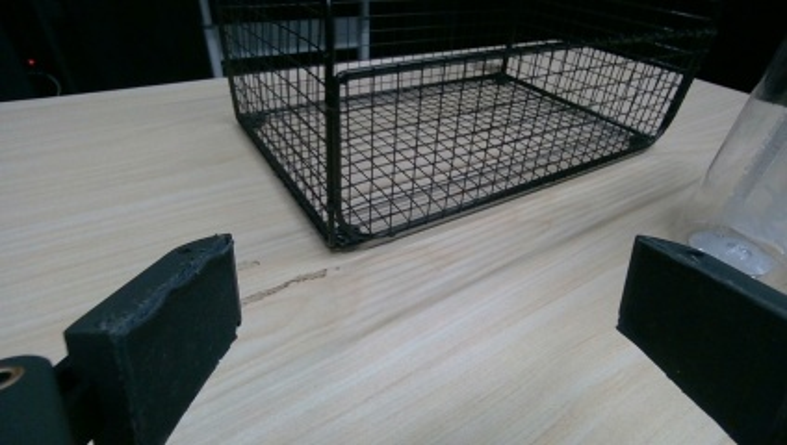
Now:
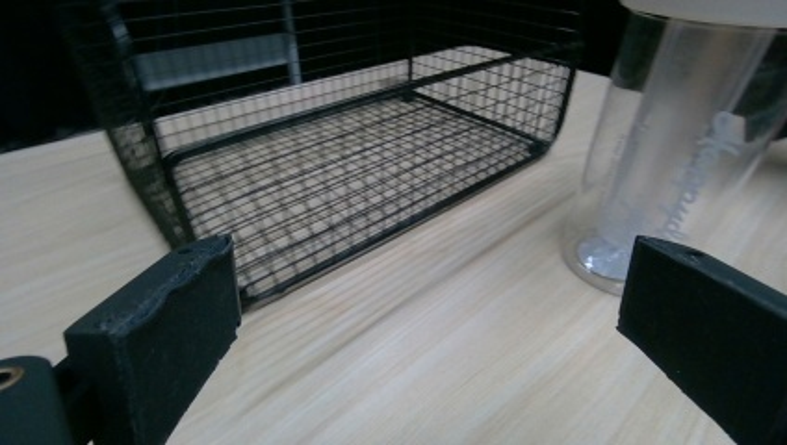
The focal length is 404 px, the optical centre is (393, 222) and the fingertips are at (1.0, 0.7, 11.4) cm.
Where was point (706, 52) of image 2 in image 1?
out of view
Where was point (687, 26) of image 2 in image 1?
out of view
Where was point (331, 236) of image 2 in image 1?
[438, 192]
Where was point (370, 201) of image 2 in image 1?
[472, 166]
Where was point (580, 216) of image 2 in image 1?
[698, 207]
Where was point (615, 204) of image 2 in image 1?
[749, 200]
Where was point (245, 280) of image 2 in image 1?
[359, 220]
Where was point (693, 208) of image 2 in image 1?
out of view
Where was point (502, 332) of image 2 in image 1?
[613, 304]
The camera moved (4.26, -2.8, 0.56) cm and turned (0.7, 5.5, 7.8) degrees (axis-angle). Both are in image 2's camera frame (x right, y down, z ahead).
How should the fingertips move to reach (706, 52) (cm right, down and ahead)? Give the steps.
Match in image 1: out of view, so can't triangulate
Estimated depth ≈ 15.6 cm
Right of the camera ≈ 12.2 cm
Down from the camera ≈ -6.7 cm
Offset = (right, down, depth) − fingertips = (12.2, -6.7, 15.6) − (1.0, 0.7, 11.4) = (11.2, -7.4, 4.2) cm
Would the fingertips close on that exact spot? no
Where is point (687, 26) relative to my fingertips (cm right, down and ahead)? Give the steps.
Match in image 1: out of view, so can't triangulate
Estimated depth ≈ 15.6 cm
Right of the camera ≈ 11.5 cm
Down from the camera ≈ -7.7 cm
Offset = (right, down, depth) − fingertips = (11.5, -7.7, 15.6) − (1.0, 0.7, 11.4) = (10.5, -8.4, 4.2) cm
Would the fingertips close on that exact spot? no
